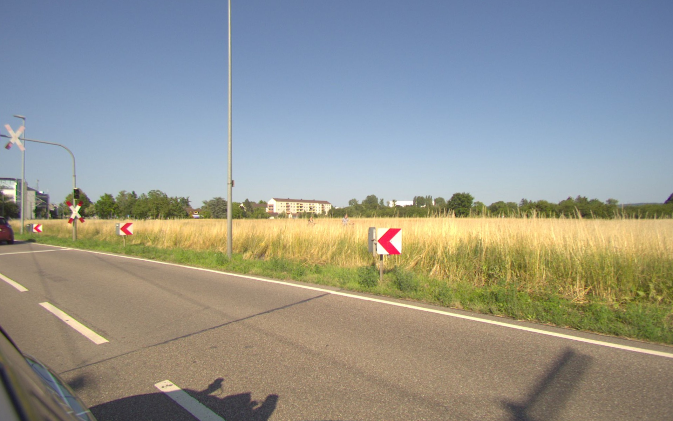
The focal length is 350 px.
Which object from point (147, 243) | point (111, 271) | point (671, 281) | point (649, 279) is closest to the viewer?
point (671, 281)

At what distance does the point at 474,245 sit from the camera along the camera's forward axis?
7.50 m

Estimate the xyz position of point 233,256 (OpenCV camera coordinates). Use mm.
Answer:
(-3030, 1411, 10855)

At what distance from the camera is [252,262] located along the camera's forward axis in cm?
1019

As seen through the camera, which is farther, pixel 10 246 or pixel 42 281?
pixel 10 246

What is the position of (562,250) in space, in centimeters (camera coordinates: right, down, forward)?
(412, 72, 624)

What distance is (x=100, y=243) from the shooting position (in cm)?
1803

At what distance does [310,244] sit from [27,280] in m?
6.97

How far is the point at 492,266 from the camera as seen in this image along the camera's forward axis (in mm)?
6704

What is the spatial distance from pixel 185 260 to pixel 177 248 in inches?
156

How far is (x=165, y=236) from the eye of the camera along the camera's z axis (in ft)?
51.3

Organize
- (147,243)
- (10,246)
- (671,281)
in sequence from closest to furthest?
1. (671,281)
2. (147,243)
3. (10,246)

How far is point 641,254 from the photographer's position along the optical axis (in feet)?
17.4

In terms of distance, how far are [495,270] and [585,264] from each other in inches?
54.1

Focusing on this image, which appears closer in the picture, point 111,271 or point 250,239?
point 111,271

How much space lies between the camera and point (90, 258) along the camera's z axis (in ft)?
40.6

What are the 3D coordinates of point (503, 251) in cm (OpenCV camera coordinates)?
(320, 75, 649)

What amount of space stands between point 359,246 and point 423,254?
5.85ft

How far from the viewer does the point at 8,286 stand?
24.4 feet

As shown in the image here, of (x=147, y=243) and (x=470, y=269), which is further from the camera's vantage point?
(x=147, y=243)

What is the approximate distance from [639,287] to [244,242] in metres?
10.4

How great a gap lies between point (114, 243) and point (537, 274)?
1826 centimetres

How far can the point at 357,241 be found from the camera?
970cm
